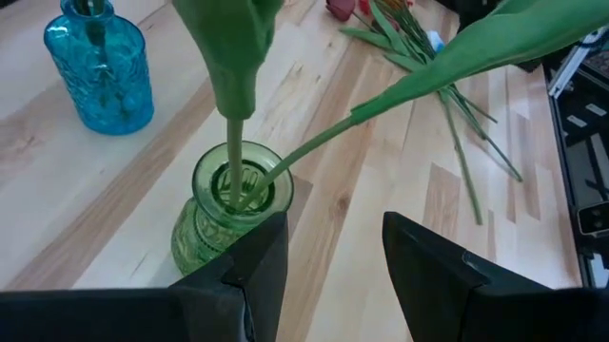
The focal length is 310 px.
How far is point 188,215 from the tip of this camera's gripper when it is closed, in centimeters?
11.7

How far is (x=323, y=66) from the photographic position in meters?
0.423

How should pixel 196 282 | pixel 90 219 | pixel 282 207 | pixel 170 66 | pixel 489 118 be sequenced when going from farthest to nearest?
pixel 489 118 → pixel 170 66 → pixel 90 219 → pixel 282 207 → pixel 196 282

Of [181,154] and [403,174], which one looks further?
[403,174]

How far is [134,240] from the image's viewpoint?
0.243 meters

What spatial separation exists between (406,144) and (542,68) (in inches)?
19.77

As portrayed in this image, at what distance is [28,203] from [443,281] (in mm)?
292

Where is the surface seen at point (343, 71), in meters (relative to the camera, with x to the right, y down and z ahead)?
(0.050, -0.143, 0.431)

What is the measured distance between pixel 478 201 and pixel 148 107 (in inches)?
15.61

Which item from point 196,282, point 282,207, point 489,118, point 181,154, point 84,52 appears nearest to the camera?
point 196,282

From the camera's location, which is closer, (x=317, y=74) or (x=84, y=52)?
(x=84, y=52)

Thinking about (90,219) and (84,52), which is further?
(90,219)

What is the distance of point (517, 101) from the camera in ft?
1.829

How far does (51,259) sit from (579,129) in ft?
3.339

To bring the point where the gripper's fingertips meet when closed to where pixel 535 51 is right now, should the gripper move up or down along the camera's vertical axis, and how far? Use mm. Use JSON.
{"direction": "up", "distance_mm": 53}

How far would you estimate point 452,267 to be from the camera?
6.6cm

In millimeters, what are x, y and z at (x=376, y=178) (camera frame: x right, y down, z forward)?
(80, 5, 358)

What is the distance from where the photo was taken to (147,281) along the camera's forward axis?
0.233 meters

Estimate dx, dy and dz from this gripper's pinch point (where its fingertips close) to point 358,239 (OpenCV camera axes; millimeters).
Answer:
(41, 48, 202)

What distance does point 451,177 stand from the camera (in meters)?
0.400

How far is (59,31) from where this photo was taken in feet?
0.701

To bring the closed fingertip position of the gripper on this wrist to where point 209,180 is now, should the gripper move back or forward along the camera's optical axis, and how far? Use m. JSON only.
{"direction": "forward", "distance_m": 0.040}

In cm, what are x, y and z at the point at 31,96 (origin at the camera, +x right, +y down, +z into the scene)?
(-24.5, -6.9, 27.0)

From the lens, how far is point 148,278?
0.234m

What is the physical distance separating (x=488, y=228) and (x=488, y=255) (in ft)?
0.121

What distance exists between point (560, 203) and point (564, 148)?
0.463ft

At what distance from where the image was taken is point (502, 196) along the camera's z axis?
0.417 metres
